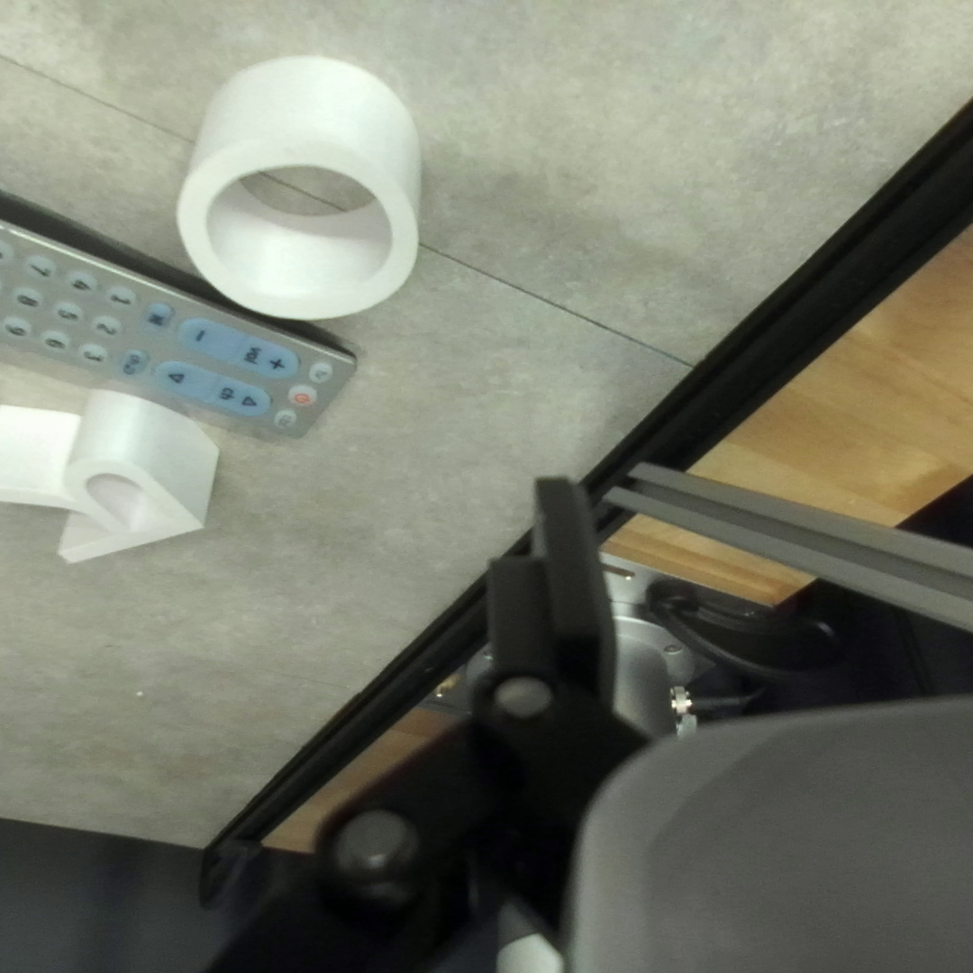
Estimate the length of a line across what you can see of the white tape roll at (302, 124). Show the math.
True span ≈ 7.3 cm
Edge pixels: (292, 318), (306, 55)
Span in pixels = √((306 − 292)² + (318 − 55)²) = 263 px
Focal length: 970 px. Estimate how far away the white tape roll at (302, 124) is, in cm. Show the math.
Depth = focal length × true span / span in pixels = 970 × 7.3 / 263 = 26.9 cm
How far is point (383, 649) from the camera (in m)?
0.537
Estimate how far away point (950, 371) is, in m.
0.378
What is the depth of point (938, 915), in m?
0.069
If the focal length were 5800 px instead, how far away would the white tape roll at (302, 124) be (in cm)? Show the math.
Depth = focal length × true span / span in pixels = 5800 × 7.3 / 263 = 161.0 cm
